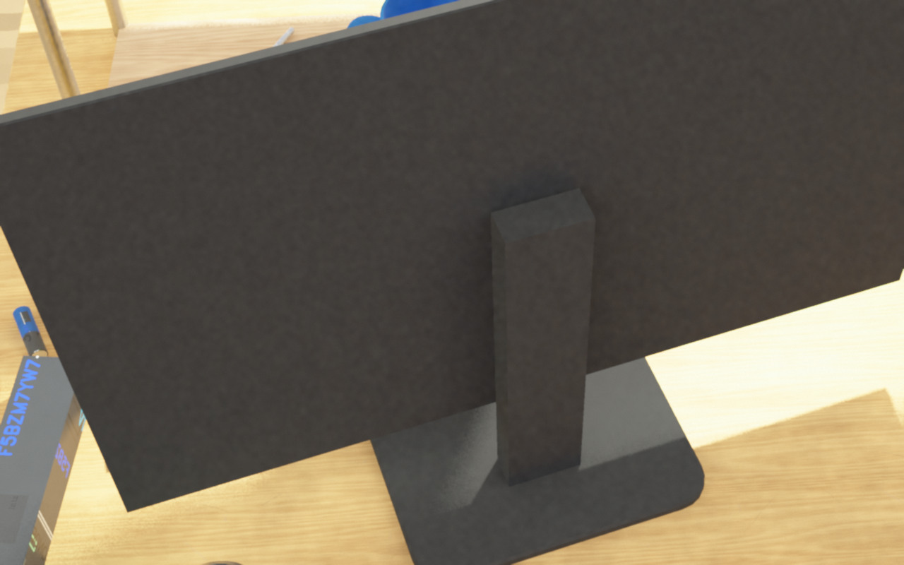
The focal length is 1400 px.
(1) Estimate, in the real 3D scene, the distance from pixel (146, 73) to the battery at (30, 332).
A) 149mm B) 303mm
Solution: B
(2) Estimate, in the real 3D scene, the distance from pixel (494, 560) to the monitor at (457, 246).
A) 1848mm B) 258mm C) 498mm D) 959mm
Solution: B
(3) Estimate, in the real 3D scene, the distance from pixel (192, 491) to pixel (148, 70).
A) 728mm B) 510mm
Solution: B
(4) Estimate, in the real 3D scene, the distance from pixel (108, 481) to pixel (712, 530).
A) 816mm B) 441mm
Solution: B
